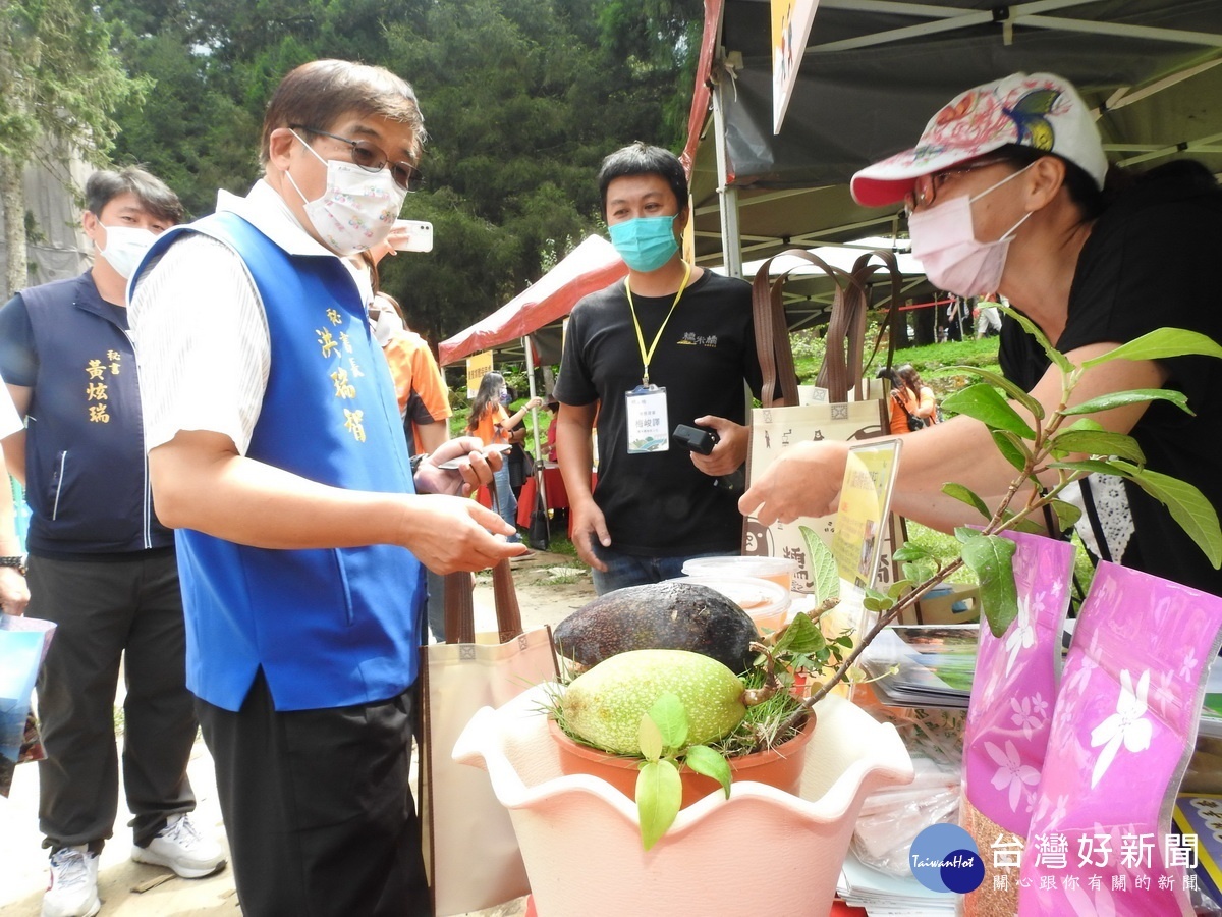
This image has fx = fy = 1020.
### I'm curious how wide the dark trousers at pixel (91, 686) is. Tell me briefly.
33 cm, roughly.

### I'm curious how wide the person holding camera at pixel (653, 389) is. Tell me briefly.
41 cm, roughly.

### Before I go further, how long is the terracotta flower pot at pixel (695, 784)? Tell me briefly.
Around 18 cm, longest side.

